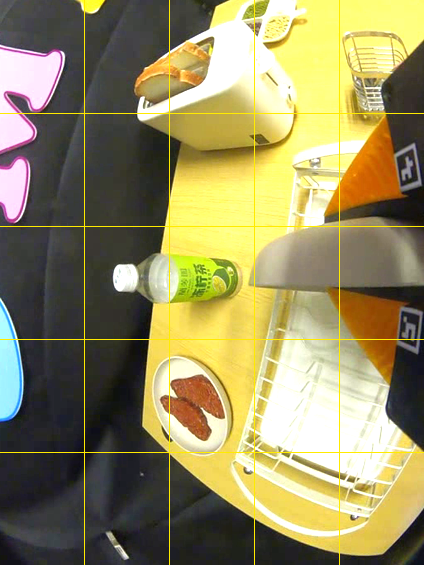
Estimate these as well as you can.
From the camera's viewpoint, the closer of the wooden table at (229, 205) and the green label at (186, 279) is the green label.
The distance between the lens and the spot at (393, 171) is 0.07 metres.
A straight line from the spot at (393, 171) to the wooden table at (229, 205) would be 0.36 metres long.
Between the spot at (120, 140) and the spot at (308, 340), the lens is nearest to the spot at (308, 340).
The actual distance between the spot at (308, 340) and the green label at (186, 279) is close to 0.18 metres.
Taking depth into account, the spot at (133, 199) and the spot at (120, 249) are 0.11 metres apart.
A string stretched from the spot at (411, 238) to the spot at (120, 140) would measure 0.56 metres.
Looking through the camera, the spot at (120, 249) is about 0.52 metres away.
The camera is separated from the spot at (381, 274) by 0.08 metres.
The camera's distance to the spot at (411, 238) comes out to 0.07 metres.
